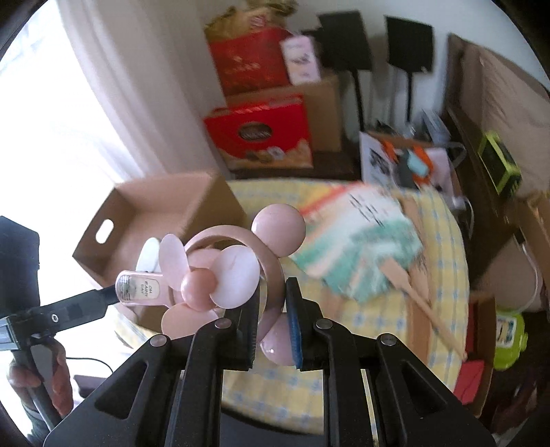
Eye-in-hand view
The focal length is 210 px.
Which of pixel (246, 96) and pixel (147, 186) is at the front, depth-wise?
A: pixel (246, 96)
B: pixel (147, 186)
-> B
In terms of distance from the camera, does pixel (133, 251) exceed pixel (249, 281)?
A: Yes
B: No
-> A
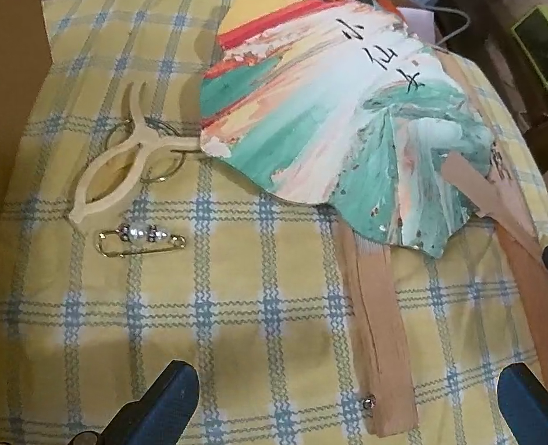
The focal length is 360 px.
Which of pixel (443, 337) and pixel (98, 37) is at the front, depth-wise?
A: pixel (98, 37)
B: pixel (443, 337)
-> B
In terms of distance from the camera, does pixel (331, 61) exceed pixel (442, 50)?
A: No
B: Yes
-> A
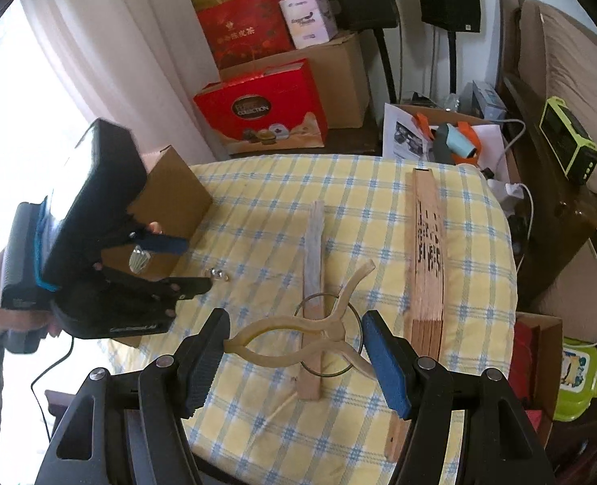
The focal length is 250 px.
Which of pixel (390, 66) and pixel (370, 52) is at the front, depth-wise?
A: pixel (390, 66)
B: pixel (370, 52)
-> A
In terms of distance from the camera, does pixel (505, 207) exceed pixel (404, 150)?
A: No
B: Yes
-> A
